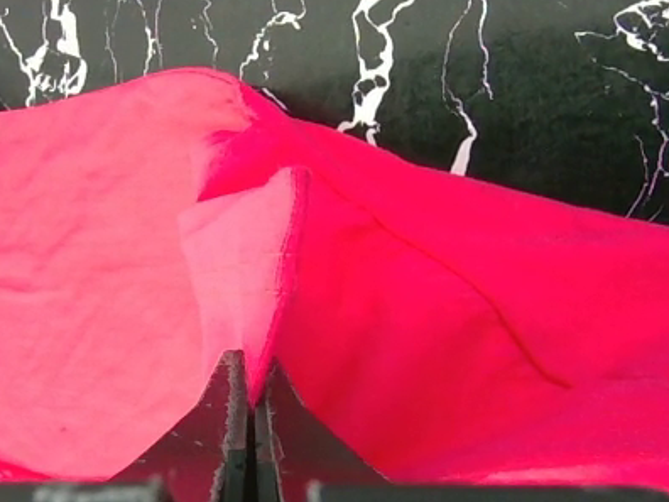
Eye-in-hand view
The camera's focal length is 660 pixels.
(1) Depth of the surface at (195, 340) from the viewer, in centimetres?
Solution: 33.9 centimetres
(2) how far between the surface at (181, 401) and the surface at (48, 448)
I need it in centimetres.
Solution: 12.1 centimetres
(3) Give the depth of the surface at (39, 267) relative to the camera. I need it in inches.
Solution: 15.4 inches
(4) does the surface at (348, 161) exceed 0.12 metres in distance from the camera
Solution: yes
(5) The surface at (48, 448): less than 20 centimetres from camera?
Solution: no
